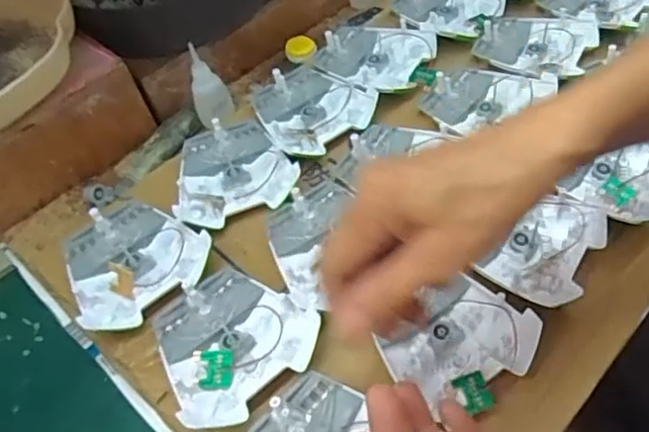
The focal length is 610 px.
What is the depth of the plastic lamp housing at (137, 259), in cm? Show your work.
Opposite edges: (64, 251), (210, 251)
Real span ≈ 11.3 cm
Span in the image = 210 − 64 = 146 px
Distance = focal length × real span ÷ span in the image = 610 × 11.3 ÷ 146 = 47.2 cm
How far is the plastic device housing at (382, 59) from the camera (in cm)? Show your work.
Opposite edges: (324, 34), (434, 56)
Real span ≈ 11.1 cm
Span in the image = √((434 − 324)² + (56 − 34)²) = 112 px
Distance = focal length × real span ÷ span in the image = 610 × 11.1 ÷ 112 = 60.5 cm
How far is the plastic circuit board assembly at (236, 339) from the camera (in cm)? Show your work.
Opposite edges: (183, 425), (315, 311)
Real span ≈ 12.0 cm
Span in the image = √((315 − 183)² + (425 − 311)²) = 174 px
Distance = focal length × real span ÷ span in the image = 610 × 12.0 ÷ 174 = 42.1 cm
